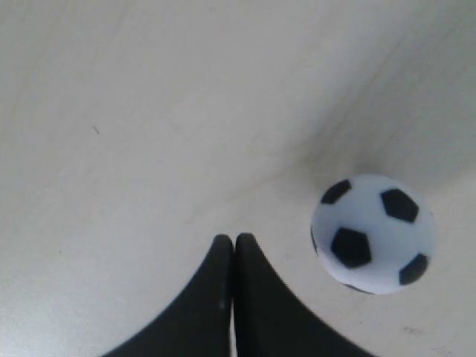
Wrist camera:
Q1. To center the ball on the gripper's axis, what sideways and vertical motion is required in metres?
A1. right: 0.037 metres, up: 0.021 metres

